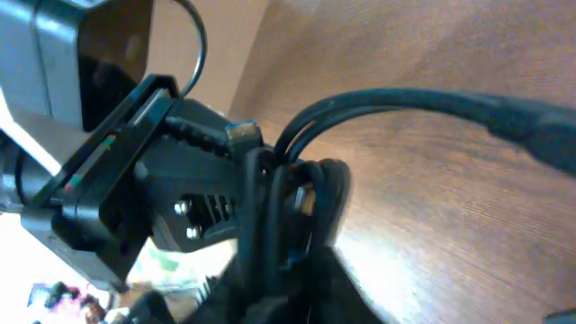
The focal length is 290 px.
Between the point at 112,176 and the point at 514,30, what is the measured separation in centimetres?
27.9

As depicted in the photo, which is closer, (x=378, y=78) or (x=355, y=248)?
(x=355, y=248)

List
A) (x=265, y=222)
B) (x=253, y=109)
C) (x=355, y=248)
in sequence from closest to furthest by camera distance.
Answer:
1. (x=265, y=222)
2. (x=355, y=248)
3. (x=253, y=109)

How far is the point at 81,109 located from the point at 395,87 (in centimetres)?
28.5

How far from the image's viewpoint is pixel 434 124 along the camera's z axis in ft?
0.826

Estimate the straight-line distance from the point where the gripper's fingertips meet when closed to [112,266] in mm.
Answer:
72

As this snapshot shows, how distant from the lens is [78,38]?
7.9cm

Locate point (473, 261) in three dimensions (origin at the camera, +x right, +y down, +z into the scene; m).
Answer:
(0.126, 0.067, 0.193)

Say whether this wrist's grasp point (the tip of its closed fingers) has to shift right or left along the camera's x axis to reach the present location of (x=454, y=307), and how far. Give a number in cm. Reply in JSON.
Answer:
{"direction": "right", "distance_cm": 11.4}

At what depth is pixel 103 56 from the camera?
0.094 m

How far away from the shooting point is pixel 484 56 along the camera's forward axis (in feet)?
0.753

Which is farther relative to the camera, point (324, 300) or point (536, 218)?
point (536, 218)

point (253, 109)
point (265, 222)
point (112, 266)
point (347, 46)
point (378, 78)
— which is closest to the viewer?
point (265, 222)

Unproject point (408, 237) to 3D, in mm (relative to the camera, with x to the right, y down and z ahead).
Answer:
(101, 63, 241)

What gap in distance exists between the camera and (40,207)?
0.104m

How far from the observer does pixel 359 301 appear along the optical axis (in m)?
0.063

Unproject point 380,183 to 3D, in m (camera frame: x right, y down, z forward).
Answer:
(0.092, 0.022, 0.285)

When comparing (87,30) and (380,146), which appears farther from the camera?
(380,146)

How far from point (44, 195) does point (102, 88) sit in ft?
0.149

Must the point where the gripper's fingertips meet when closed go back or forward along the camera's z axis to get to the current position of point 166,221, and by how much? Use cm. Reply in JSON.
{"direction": "forward", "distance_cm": 3.9}

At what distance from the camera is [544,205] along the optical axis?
0.170 meters

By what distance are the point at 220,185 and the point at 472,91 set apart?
217 mm

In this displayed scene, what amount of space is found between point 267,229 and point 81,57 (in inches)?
2.87

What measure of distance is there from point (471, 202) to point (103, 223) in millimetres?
222

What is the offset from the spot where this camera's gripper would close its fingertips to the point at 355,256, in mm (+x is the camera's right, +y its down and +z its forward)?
(68, 59, 190)

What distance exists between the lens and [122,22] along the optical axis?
0.097 metres

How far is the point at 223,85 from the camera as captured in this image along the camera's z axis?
2.951 feet
